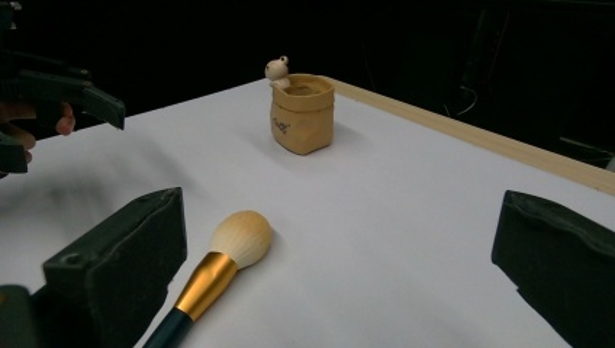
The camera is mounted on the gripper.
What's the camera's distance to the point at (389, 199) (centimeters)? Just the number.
31.6
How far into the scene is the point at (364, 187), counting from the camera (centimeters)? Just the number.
33.3
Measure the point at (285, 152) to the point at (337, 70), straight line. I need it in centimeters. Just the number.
104.6
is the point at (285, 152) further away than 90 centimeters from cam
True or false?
false
